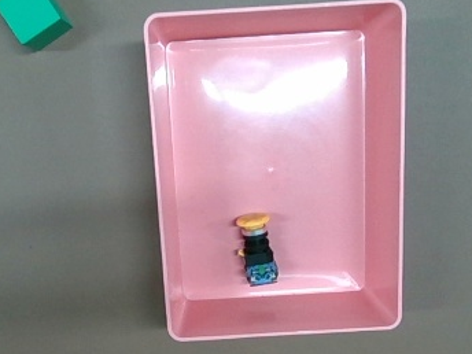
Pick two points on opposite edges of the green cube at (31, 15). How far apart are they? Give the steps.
Actual span ≈ 5.3 cm
Opposite edges: (11, 29), (54, 0)
Span in pixels = √((54 - 11)² + (29 - 0)²) = 52 px
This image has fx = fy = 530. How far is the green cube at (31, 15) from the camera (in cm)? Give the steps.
Depth = focal length · actual span / span in pixels = 530 · 5.3 / 52 = 54.0 cm
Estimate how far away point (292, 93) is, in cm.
59.0
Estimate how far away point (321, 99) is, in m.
0.591
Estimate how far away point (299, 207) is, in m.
0.619
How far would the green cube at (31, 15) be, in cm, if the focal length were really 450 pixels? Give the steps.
Depth = focal length · actual span / span in pixels = 450 · 5.3 / 52 = 45.9 cm
